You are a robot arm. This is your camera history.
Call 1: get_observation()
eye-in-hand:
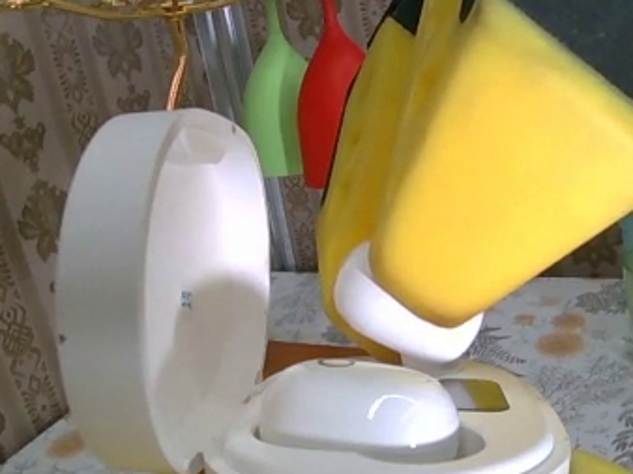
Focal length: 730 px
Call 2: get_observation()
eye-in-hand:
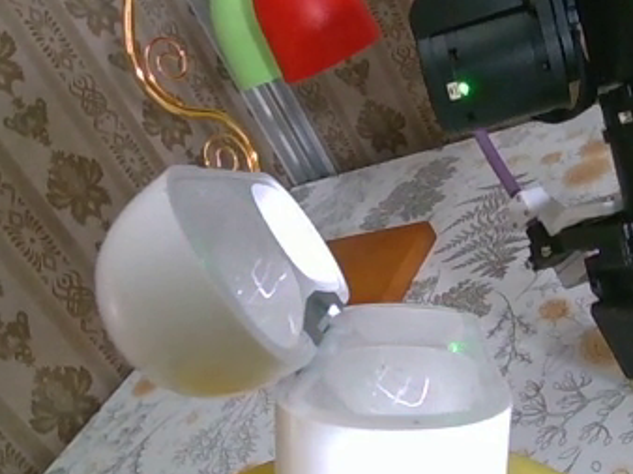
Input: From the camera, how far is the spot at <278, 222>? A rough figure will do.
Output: Roughly 3 inches.
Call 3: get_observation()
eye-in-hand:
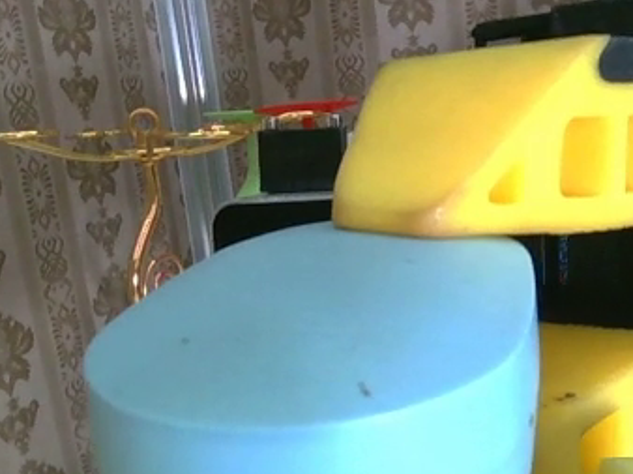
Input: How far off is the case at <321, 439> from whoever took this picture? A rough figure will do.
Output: Roughly 2 inches.
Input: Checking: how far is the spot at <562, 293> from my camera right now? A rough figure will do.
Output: Roughly 6 inches.
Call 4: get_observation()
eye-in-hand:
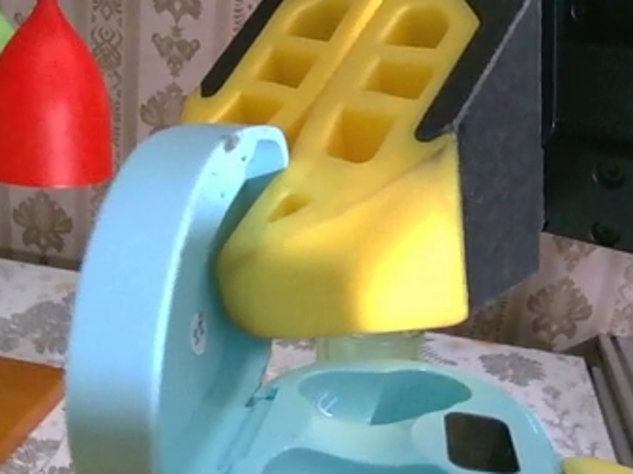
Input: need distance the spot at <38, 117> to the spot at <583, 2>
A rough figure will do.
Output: Roughly 16 inches.
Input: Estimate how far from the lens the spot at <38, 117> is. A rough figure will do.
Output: Roughly 19 inches.
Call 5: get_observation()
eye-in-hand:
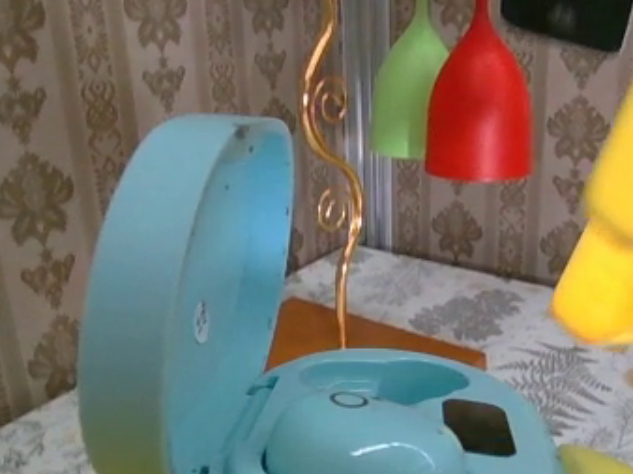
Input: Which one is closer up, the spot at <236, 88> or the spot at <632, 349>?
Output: The spot at <632, 349>.
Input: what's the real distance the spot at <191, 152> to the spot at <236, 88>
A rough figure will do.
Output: Roughly 27 inches.
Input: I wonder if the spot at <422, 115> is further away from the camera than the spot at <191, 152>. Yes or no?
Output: Yes.
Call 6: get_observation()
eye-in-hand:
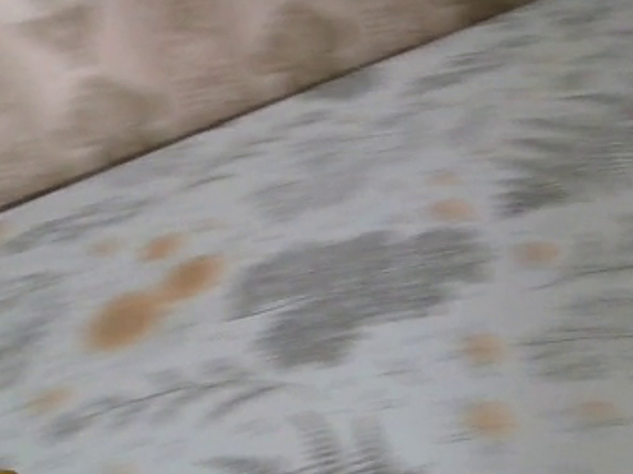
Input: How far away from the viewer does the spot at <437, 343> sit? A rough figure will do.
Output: Roughly 13 inches.
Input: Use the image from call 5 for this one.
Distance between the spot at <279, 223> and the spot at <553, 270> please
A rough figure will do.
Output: Roughly 30 inches.
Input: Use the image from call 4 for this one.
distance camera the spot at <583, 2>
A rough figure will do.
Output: Roughly 5 inches.
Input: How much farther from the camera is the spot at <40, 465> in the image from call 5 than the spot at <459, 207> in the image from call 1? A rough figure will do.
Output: 17 inches.
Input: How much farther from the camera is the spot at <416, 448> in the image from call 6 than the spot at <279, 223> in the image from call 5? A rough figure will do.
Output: 7 inches.
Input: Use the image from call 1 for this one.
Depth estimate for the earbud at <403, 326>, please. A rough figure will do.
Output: Roughly 4 inches.
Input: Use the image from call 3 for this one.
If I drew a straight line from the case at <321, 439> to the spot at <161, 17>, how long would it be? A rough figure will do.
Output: Roughly 32 inches.
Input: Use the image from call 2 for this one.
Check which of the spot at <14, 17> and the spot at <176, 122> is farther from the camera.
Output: The spot at <176, 122>.
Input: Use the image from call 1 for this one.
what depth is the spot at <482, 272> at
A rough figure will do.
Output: Roughly 4 inches.
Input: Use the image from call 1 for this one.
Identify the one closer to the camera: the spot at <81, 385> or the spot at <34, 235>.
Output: The spot at <81, 385>.
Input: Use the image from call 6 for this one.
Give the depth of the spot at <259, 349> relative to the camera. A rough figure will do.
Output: Roughly 14 inches.
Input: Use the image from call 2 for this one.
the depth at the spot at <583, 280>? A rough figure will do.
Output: Roughly 15 inches.
